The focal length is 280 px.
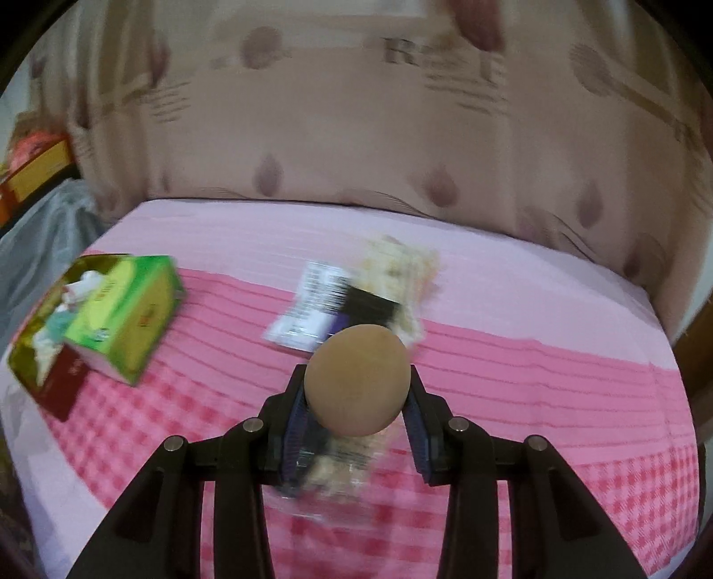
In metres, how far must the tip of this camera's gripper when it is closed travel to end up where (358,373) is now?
0.04

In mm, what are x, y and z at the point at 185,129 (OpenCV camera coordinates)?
(-322, -324, 372)

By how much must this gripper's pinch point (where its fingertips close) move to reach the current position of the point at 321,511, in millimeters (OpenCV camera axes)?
(-23, 103, 13)

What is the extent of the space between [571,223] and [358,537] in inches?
19.59

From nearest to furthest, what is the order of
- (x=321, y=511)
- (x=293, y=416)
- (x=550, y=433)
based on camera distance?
(x=293, y=416), (x=321, y=511), (x=550, y=433)

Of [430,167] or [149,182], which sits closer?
[430,167]

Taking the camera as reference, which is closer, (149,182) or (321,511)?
(321,511)

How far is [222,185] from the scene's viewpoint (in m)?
0.45

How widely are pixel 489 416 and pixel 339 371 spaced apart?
6.60 inches

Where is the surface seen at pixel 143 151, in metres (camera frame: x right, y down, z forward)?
(-0.509, -0.359, 0.440)

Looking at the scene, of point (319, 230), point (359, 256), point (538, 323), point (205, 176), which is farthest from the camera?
point (205, 176)

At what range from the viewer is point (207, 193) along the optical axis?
18.27 inches

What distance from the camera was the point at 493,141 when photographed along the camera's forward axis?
286 millimetres

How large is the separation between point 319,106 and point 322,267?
25.0 centimetres

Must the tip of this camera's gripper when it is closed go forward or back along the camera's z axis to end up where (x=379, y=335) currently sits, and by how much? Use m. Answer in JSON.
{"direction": "back", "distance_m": 0.029}

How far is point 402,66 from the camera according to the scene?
262 millimetres

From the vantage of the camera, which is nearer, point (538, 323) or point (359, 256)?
point (538, 323)

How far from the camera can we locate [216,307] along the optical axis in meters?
0.27

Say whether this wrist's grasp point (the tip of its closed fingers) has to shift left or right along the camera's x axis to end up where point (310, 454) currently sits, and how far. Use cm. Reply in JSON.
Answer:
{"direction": "left", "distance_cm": 3.0}

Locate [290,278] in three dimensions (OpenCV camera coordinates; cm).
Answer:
(-7.5, -2.5, 31.0)

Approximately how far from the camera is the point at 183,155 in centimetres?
41.4

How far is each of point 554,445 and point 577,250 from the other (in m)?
0.36

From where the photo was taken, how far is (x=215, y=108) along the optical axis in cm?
34.3

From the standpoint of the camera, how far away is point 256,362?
22.8 cm

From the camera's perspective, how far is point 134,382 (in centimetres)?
19.7

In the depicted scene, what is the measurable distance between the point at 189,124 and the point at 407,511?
623 mm

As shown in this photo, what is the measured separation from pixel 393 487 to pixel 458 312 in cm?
18.4
